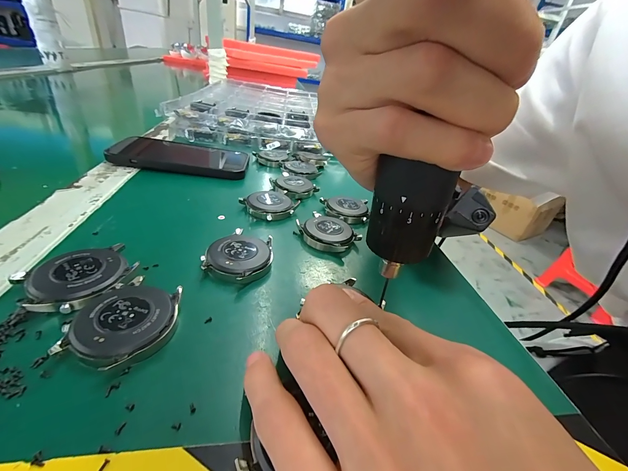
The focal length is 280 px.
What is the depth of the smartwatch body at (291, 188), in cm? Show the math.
Edges: (270, 181), (318, 190)
Actual span ≈ 5.5 cm
Span in the image = √((318 − 270)² + (190 − 181)²) = 49 px
Distance from the camera = focal length × actual span ÷ span in the image = 280 × 5.5 ÷ 49 = 31.4 cm
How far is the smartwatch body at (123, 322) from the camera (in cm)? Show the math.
Edges: (47, 352), (179, 308)
Actual span ≈ 7.0 cm
Span in the image = √((179 − 47)² + (352 − 308)²) = 139 px
Distance from the camera = focal length × actual span ÷ span in the image = 280 × 7.0 ÷ 139 = 14.1 cm
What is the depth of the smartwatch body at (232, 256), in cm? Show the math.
Edges: (200, 258), (273, 257)
Actual span ≈ 5.2 cm
Span in the image = √((273 − 200)² + (258 − 257)²) = 73 px
Distance from the camera = focal length × actual span ÷ span in the image = 280 × 5.2 ÷ 73 = 19.9 cm
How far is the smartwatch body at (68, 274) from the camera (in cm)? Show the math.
Edges: (24, 309), (138, 261)
Actual span ≈ 7.1 cm
Span in the image = √((138 − 24)² + (309 − 261)²) = 124 px
Distance from the camera = focal length × actual span ÷ span in the image = 280 × 7.1 ÷ 124 = 16.0 cm
